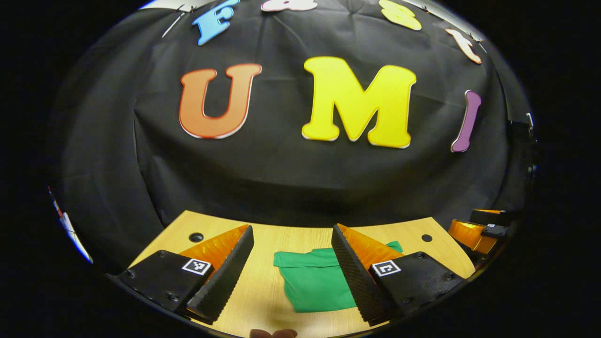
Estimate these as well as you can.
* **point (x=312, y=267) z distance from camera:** 0.32 meters.
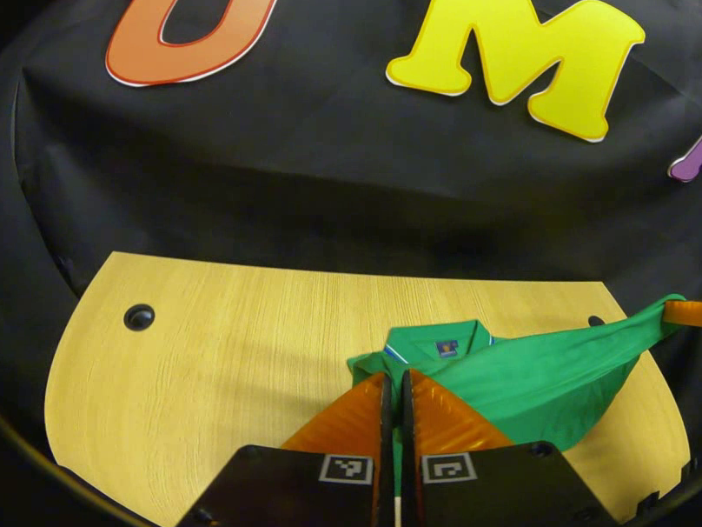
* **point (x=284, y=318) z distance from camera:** 0.35 meters.
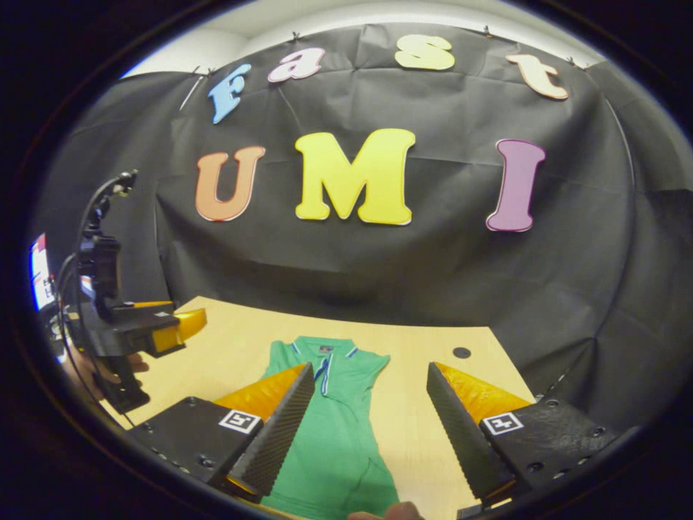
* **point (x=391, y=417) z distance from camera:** 0.34 meters.
